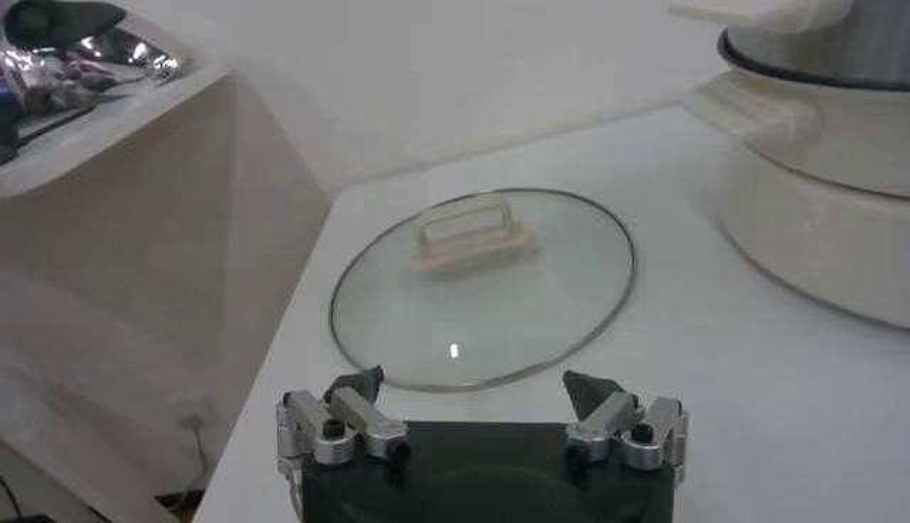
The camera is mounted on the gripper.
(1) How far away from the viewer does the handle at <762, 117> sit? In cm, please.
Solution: approximately 26.4 cm
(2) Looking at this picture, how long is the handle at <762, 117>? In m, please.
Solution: approximately 0.080 m
